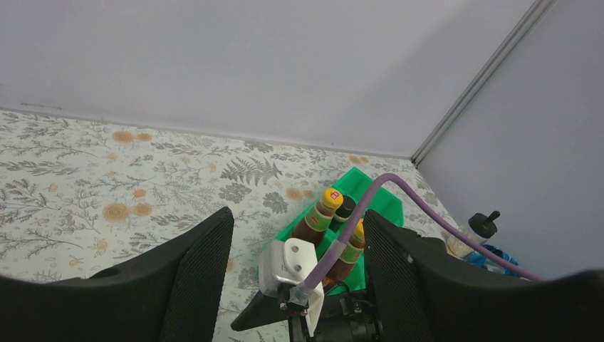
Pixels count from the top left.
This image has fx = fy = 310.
Q1. In which direction and by how much should the end effector translate sideways to align with the brown bottle at (311, 227)?
A1. 1.5cm right

